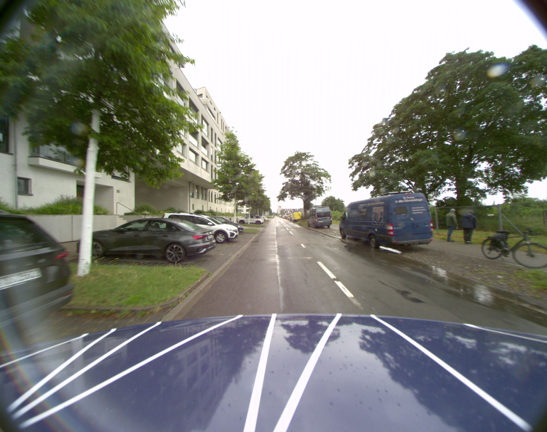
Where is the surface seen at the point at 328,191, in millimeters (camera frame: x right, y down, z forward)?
(9241, -4604, 32801)

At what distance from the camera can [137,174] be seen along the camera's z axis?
539cm

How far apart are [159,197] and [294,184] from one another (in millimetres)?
21520

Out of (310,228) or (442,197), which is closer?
(442,197)

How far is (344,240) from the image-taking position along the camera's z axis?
14.0m

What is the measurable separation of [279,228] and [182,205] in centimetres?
1490

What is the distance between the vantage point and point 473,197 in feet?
51.4

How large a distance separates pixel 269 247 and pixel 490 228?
1994cm

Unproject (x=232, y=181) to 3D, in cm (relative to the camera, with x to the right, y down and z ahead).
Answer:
(-413, -366, 1894)

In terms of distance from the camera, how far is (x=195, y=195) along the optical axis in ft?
102

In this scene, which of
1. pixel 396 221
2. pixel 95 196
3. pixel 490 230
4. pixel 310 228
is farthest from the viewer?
pixel 310 228

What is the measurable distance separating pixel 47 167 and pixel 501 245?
65.2 feet

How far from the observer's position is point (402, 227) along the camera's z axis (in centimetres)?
812

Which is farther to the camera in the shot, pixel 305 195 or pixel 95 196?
pixel 305 195

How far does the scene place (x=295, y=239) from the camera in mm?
13680

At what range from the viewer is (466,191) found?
16004 millimetres

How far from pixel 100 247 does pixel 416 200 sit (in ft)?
39.0

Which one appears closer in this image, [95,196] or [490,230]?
[95,196]

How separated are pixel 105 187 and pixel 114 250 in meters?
12.1

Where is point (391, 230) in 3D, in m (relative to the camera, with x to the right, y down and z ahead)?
(5.01, 0.55, 8.24)

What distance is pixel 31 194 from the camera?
982 centimetres

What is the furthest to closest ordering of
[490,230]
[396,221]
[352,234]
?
[490,230] → [352,234] → [396,221]

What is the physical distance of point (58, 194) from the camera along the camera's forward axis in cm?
1103
